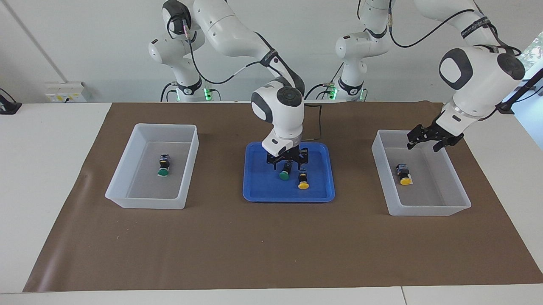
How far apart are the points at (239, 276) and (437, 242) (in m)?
0.66
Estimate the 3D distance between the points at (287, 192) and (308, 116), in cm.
40.9
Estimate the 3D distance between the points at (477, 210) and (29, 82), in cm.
269.3
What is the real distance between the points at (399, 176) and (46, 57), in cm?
217.6
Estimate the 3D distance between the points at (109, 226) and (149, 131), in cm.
38.3
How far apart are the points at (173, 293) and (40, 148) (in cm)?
83.4
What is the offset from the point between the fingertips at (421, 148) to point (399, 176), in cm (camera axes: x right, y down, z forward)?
0.1, 10.3, 14.5
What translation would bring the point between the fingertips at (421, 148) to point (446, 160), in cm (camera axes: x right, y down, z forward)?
16.2, 4.3, 12.0
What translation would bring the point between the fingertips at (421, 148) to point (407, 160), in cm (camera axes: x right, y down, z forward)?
6.4, 4.5, 20.7
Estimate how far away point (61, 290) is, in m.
0.76
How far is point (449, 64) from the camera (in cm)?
65.7
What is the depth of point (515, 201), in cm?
97.4
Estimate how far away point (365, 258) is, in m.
0.84
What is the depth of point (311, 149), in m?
1.08
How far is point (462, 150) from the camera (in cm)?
110.3
